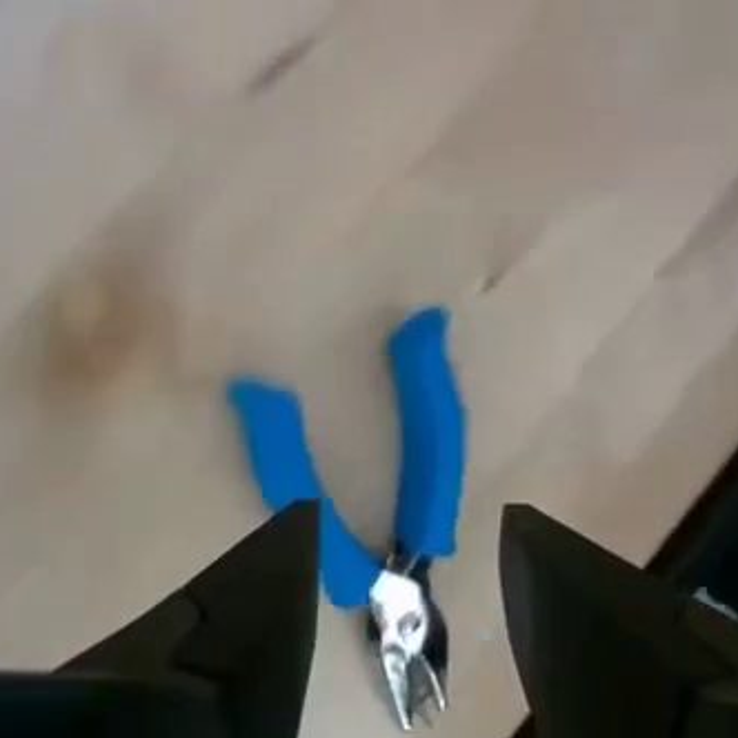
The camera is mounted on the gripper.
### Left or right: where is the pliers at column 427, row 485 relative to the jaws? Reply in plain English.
For the pliers at column 427, row 485, it's right.

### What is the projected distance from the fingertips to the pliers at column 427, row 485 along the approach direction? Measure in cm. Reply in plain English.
Roughly 11.0 centimeters ahead of the tips.

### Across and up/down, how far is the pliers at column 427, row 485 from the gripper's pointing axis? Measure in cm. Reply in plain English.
Shift 1.7 centimeters to the right and 4.6 centimeters down.

